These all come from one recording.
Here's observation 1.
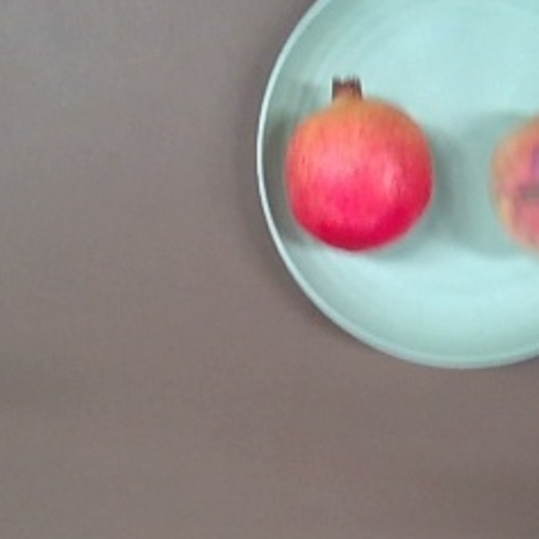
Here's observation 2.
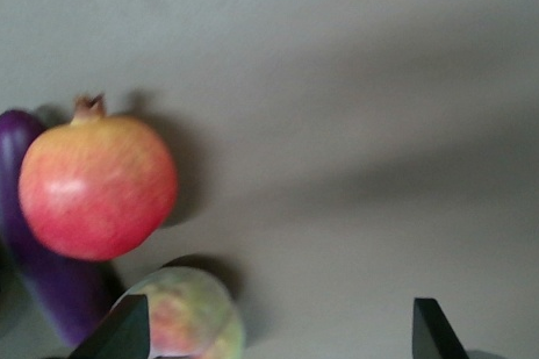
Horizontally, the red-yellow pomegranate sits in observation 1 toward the right.
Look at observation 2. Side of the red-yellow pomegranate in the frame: left.
